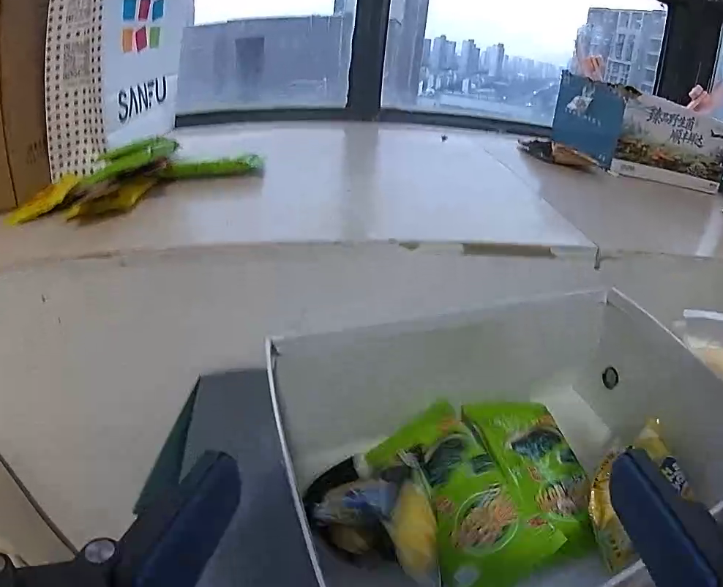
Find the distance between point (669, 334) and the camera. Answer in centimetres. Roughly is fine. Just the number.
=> 28
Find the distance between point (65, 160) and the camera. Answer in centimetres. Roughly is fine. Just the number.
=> 51
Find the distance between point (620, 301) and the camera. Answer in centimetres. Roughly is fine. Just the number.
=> 33
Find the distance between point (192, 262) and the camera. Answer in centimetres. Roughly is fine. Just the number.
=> 36
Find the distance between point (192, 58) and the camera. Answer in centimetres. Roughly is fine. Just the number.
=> 77
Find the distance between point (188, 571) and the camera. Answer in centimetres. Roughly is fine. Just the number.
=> 8
